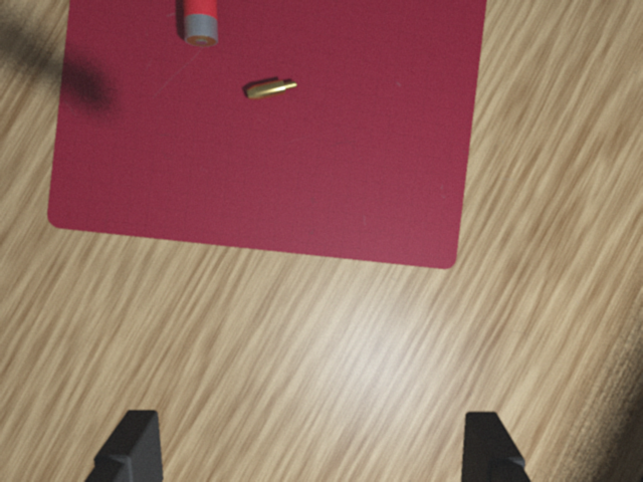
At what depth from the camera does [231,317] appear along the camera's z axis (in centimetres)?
41.8

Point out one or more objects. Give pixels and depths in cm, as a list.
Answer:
- plug (269, 89): 40.5 cm
- battery (200, 22): 38.0 cm

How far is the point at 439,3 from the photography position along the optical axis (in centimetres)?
44.2

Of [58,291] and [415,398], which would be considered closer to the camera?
[58,291]

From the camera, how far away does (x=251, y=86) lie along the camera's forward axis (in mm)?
406

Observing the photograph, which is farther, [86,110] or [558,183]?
[558,183]

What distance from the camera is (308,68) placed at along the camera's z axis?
423mm

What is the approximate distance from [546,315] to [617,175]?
15.5 cm

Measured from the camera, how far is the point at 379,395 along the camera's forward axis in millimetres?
444

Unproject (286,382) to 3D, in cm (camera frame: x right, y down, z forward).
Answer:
(-3.0, 12.3, 42.9)

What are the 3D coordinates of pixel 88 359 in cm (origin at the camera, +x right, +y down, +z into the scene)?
(-18.9, 9.7, 39.9)

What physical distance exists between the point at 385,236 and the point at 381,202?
1.21 inches

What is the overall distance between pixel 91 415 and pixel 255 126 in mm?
274

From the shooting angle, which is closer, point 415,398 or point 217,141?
point 217,141

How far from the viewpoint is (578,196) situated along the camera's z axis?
473 mm

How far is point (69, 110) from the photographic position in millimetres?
390

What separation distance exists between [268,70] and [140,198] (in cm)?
15.1

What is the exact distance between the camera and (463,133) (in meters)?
0.450
